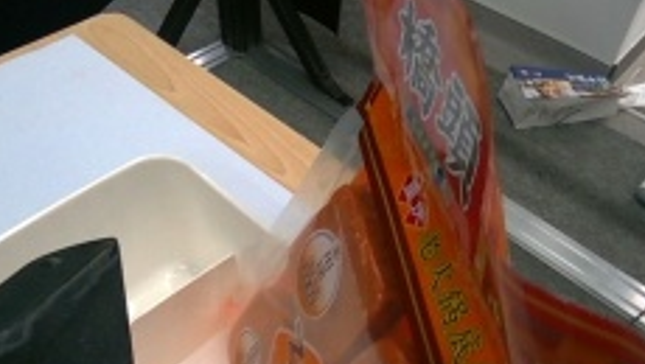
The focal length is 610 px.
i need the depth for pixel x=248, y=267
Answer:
Roughly 0.334 m.
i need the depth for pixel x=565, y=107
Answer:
Roughly 1.483 m.
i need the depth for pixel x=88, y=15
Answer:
Roughly 1.459 m.
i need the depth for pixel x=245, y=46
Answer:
Roughly 1.669 m.
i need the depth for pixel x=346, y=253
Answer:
Roughly 0.224 m.
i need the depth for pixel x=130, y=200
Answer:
Roughly 0.343 m.
